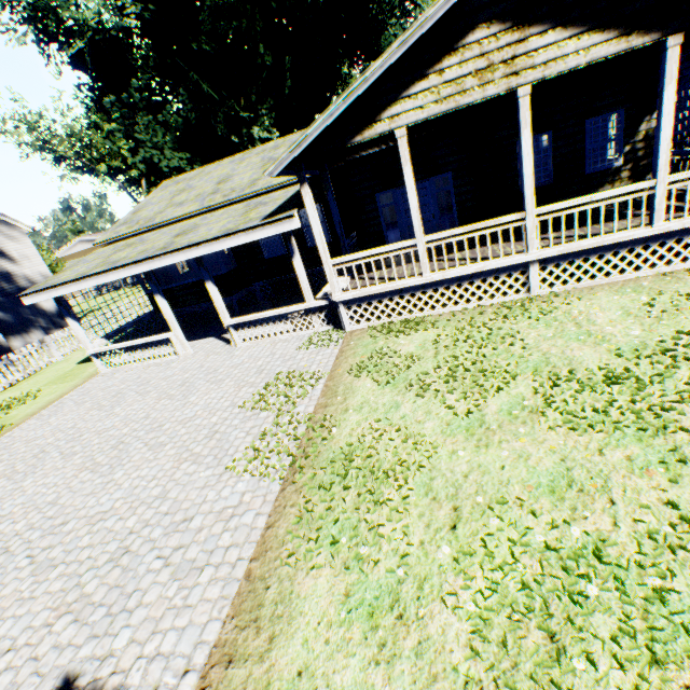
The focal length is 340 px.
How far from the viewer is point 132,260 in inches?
407

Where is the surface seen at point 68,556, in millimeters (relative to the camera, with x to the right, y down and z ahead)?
(-4045, 3099, 5047)

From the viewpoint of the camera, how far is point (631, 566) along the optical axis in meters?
3.07

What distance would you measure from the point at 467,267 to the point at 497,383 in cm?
383

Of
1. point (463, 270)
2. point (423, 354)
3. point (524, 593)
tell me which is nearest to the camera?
point (524, 593)

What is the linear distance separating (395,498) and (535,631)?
1.86 m

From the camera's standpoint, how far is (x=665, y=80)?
21.4ft

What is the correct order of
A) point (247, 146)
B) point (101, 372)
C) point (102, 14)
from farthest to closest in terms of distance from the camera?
point (247, 146), point (102, 14), point (101, 372)

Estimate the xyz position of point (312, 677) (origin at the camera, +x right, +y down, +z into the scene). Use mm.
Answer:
(-284, 2877, 2984)

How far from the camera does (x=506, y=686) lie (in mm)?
2602

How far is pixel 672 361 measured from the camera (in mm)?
5133

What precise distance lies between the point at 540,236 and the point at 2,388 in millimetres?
21276

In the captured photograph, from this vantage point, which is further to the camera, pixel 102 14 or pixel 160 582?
pixel 102 14

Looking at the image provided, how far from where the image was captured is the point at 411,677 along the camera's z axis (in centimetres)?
281

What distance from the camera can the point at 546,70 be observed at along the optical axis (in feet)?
22.2

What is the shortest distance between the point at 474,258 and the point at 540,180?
14.9 metres

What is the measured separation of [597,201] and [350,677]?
14.5 m

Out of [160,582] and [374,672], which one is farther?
[160,582]

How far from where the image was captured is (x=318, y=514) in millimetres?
4434

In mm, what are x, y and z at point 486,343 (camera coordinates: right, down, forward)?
(2965, -34, 7215)

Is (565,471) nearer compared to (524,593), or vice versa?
(524,593)

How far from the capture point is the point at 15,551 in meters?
5.46

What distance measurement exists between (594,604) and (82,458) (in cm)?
915
